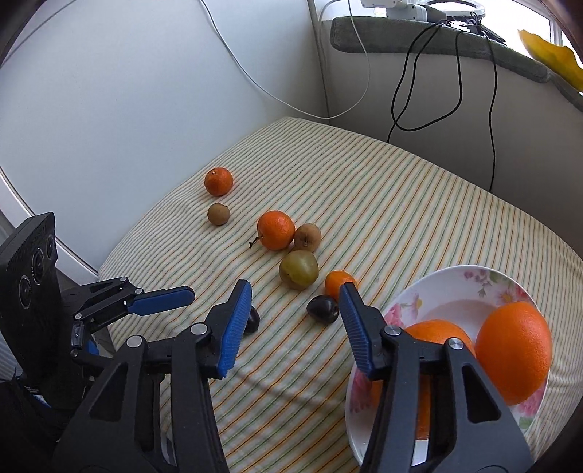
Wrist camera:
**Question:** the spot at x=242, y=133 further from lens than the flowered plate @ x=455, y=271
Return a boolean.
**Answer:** true

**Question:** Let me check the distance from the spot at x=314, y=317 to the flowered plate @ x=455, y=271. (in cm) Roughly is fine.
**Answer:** 11 cm

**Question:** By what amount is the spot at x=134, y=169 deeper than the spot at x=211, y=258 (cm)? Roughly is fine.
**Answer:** 4 cm

